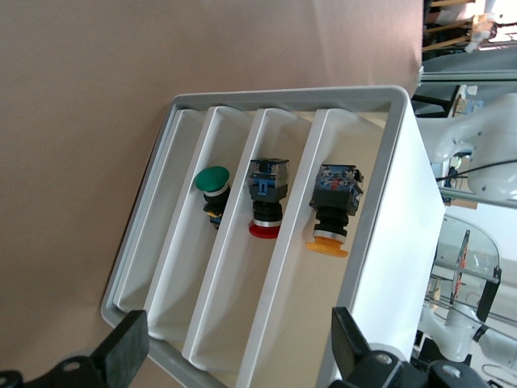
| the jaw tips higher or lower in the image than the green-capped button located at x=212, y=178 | lower |
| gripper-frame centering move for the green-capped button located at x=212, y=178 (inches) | 1.7 left; 2.7 up |
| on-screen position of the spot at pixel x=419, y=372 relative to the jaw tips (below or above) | below |
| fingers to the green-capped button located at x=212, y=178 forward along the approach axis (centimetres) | 18.1 |
